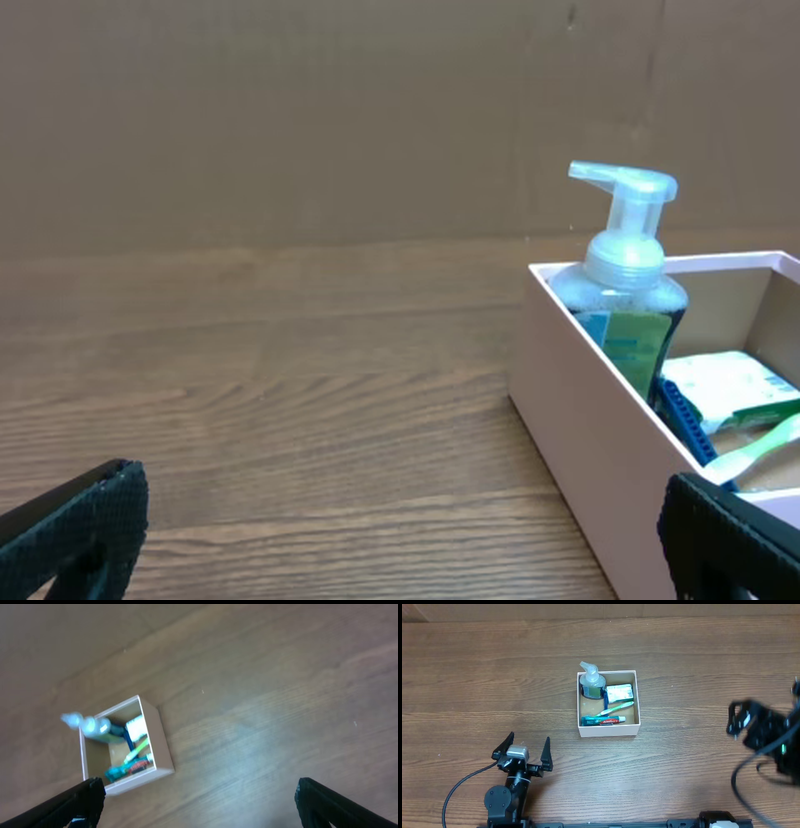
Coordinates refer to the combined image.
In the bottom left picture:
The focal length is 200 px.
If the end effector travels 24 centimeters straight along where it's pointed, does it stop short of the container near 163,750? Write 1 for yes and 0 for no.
1

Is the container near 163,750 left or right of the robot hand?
left

